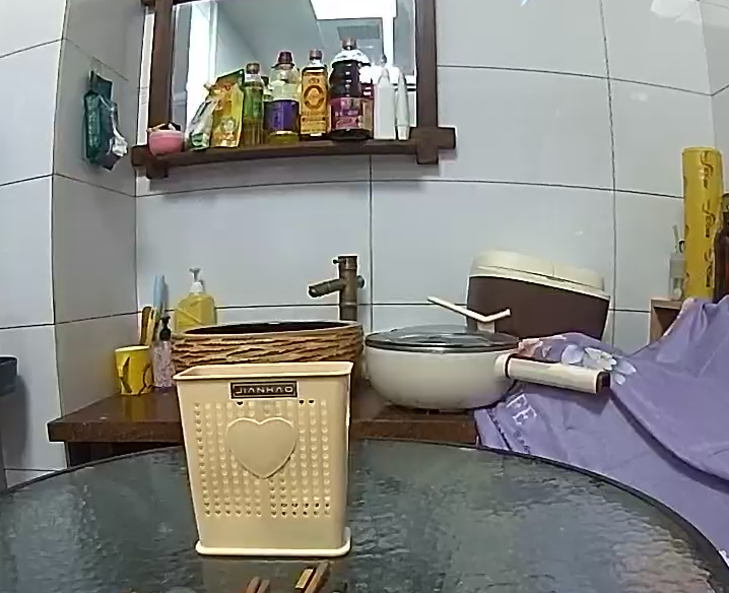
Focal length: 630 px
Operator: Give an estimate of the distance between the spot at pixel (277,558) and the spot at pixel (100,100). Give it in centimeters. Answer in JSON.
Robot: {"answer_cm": 112.3}
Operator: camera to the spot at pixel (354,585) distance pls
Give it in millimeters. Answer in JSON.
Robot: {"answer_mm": 433}
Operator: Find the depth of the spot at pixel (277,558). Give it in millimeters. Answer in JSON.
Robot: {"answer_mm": 481}
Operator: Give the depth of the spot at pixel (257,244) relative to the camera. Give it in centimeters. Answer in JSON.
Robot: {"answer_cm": 150.6}
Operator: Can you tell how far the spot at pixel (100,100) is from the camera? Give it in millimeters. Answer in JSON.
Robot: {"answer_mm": 1238}
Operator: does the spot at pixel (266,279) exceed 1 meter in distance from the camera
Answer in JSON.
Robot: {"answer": true}
